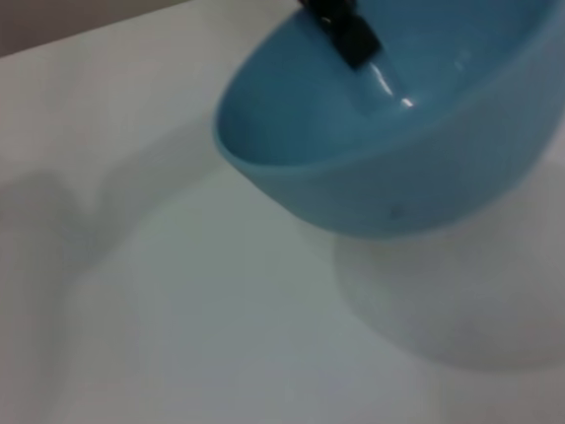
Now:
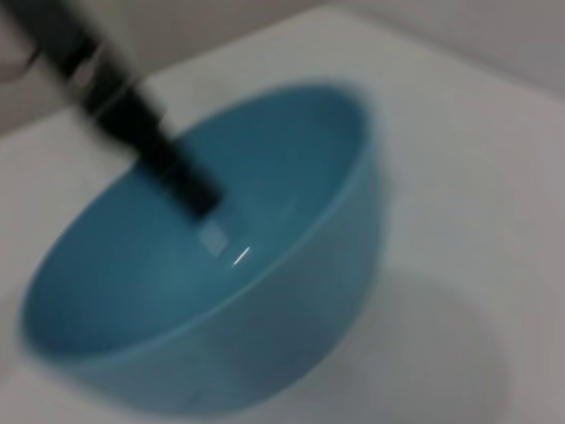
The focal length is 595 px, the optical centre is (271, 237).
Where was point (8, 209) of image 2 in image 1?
[176, 80]
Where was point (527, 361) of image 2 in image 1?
out of view
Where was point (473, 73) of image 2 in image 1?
out of view
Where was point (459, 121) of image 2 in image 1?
out of view
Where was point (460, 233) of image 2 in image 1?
out of view
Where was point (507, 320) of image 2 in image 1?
out of view
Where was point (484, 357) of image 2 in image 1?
out of view
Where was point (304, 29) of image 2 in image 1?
out of view
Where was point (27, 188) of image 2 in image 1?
[196, 61]
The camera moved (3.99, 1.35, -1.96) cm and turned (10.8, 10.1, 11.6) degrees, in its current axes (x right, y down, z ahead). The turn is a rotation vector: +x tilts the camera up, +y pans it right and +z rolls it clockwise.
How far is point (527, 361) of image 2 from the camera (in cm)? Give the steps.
In image 1: out of view, so can't triangulate
Depth by eye ≈ 29.8 cm
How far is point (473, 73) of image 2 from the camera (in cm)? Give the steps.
In image 1: out of view, so can't triangulate
Depth by eye ≈ 51.4 cm
